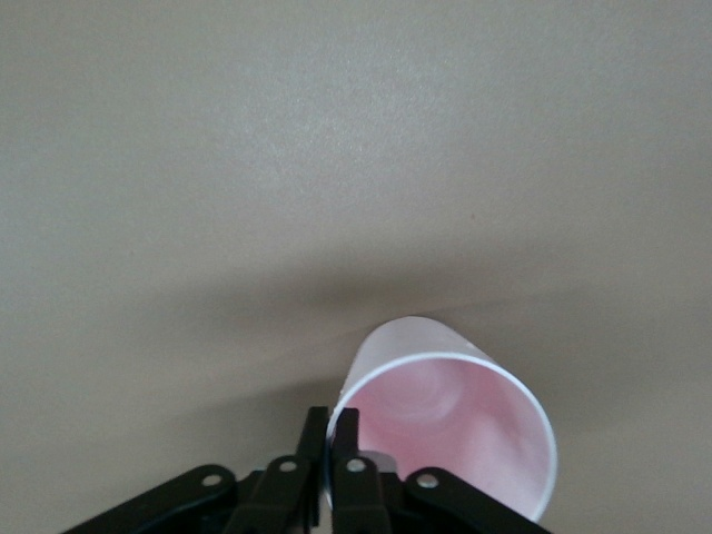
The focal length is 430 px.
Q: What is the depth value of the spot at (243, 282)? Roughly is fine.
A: Roughly 8 inches.
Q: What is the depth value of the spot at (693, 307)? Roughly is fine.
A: Roughly 8 inches.
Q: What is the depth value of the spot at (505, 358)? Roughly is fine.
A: Roughly 8 inches.
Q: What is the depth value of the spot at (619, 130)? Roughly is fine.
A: Roughly 8 inches.
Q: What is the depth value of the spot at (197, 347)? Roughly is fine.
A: Roughly 8 inches.
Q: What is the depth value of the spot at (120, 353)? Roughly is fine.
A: Roughly 8 inches.
